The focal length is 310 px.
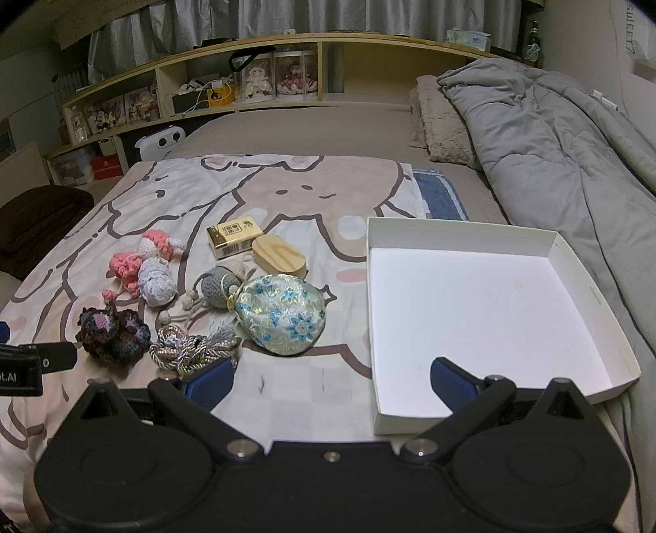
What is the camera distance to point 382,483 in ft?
0.150

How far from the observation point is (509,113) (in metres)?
0.573

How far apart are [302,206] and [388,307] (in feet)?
0.850

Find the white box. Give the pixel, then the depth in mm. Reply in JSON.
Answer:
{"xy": [410, 422], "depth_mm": 213}

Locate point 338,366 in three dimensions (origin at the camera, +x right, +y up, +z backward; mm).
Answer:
(3, -82, -295)

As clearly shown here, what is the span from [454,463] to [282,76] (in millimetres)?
1352

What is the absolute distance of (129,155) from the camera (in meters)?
1.186

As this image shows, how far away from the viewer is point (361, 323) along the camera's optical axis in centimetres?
33.5

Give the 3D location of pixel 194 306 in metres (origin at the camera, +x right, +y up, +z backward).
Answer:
(-0.173, -0.028, -0.345)

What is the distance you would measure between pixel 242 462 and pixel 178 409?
0.027 metres

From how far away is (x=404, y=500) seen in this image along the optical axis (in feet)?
0.135

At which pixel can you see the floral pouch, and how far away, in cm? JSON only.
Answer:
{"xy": [285, 320], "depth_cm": 30.4}

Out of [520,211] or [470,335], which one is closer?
[470,335]

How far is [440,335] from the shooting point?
0.317m

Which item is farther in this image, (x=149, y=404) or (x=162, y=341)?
(x=162, y=341)

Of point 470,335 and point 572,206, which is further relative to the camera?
point 572,206

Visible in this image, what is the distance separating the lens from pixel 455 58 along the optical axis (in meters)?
1.008

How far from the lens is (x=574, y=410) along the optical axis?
6.1 cm

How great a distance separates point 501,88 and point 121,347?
37.59 inches
